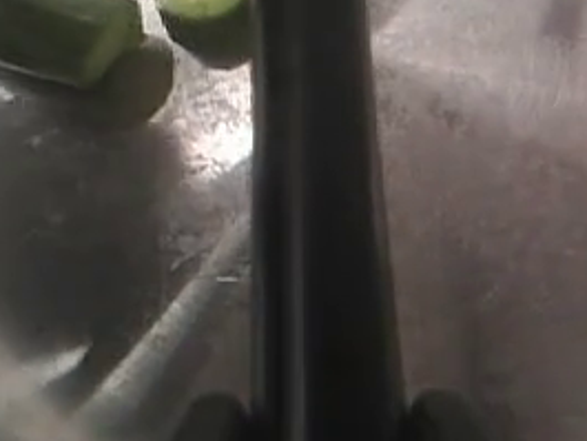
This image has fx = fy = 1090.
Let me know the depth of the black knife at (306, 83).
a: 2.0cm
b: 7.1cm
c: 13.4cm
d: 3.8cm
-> c
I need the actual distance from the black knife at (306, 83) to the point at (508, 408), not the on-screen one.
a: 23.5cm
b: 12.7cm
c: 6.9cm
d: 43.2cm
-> b
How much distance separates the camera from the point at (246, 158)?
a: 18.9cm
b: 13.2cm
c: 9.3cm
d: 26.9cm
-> d
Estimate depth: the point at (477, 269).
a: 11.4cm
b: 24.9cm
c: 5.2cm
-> b
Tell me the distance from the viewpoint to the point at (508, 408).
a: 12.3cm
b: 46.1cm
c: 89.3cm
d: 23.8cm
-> d
